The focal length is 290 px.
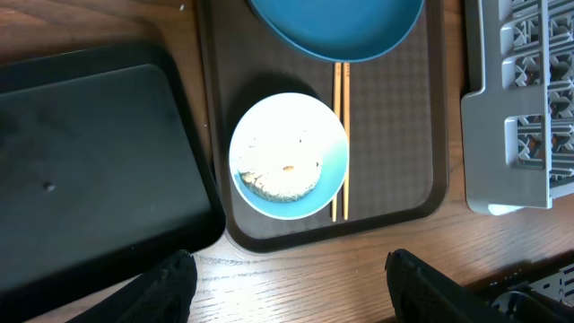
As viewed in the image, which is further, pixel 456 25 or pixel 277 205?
pixel 456 25

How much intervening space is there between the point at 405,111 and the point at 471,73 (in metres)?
0.12

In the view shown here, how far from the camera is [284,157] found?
309 mm

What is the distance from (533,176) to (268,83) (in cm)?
32.5

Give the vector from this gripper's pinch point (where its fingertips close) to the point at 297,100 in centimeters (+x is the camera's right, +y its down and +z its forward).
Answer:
(0.9, -9.3, 18.3)

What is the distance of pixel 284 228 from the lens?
333 millimetres

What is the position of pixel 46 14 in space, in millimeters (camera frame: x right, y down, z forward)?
(-209, -127, 248)

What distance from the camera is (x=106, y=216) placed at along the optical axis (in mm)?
272

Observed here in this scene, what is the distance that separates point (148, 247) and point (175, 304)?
9.27 inches

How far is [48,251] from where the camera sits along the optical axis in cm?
26.0

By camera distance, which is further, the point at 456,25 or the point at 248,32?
the point at 456,25

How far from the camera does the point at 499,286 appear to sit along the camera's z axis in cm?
44.5

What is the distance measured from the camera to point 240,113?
0.31 metres

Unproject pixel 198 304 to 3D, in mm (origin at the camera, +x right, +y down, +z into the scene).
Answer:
(-97, 152, 310)

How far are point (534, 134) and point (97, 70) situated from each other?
464 millimetres

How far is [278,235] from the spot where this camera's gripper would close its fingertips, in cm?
24.1

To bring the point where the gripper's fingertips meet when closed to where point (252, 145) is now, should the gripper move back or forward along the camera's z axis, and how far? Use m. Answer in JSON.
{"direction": "forward", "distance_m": 0.203}

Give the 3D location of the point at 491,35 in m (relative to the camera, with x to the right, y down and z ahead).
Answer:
(0.248, -0.155, 0.352)

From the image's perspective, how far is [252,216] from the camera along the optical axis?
32.0cm

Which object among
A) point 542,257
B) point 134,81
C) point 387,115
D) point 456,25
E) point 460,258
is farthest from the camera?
point 542,257

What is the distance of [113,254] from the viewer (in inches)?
10.88

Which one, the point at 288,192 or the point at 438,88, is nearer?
the point at 288,192

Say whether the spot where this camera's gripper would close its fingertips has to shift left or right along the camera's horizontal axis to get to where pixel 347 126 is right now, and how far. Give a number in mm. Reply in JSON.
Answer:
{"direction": "right", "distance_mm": 70}

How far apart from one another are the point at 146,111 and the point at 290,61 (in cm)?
15.7

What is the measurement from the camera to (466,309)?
58 millimetres

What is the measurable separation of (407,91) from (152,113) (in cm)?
30.3

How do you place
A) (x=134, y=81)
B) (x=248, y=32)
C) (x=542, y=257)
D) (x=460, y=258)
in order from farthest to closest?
(x=542, y=257)
(x=460, y=258)
(x=248, y=32)
(x=134, y=81)
